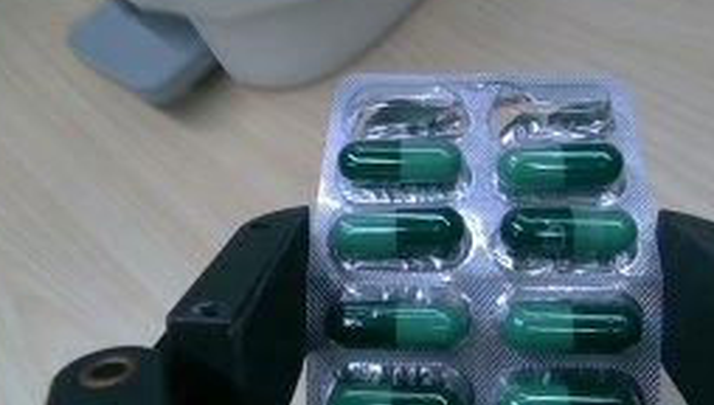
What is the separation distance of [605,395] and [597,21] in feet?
0.744

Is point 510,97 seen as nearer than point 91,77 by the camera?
Yes

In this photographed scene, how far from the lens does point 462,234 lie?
0.086 meters

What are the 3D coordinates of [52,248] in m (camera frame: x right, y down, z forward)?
(-0.127, 0.020, 0.269)

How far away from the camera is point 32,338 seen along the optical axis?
0.823 ft

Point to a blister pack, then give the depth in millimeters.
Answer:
(482, 291), 84 millimeters

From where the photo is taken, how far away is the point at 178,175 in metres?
0.273

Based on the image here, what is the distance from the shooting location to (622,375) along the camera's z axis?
80mm

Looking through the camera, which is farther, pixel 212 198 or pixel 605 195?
pixel 212 198

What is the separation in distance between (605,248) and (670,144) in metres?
0.172

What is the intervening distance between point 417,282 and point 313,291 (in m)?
0.015

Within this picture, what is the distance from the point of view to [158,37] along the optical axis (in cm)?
27.3

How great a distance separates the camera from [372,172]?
9.0 centimetres

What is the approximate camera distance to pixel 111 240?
0.868ft

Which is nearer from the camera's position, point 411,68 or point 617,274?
point 617,274

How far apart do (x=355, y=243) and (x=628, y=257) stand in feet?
0.127

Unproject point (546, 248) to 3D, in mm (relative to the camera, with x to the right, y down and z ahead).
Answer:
(26, 6, 83)

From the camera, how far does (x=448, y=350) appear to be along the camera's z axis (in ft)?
0.270
